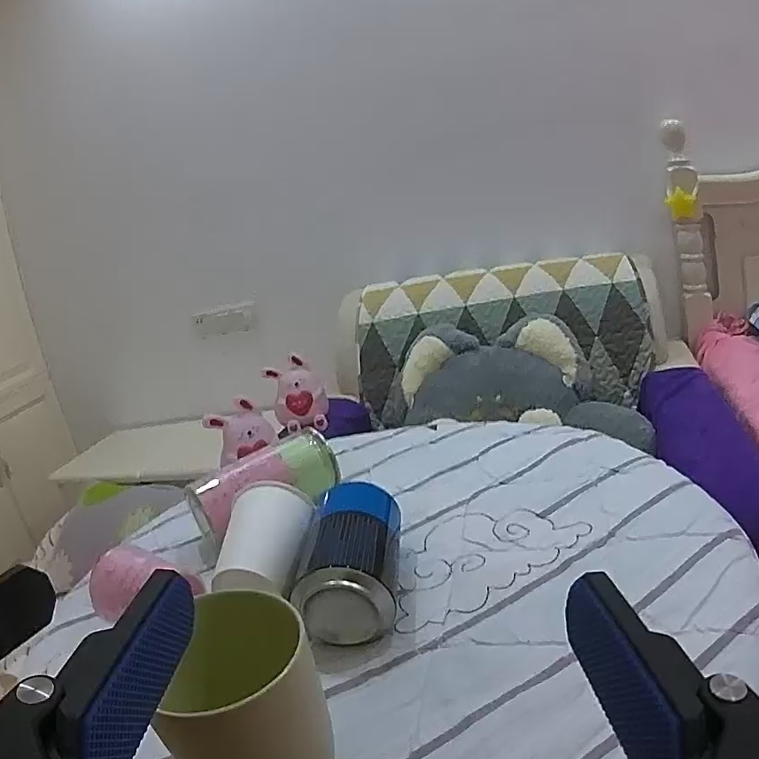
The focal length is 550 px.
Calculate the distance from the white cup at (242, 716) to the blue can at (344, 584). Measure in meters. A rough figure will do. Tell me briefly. Looks like 0.14 meters.
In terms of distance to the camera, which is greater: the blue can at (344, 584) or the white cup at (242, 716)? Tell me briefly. The blue can is further.
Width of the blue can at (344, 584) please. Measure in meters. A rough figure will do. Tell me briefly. Best guess: 0.06 meters.
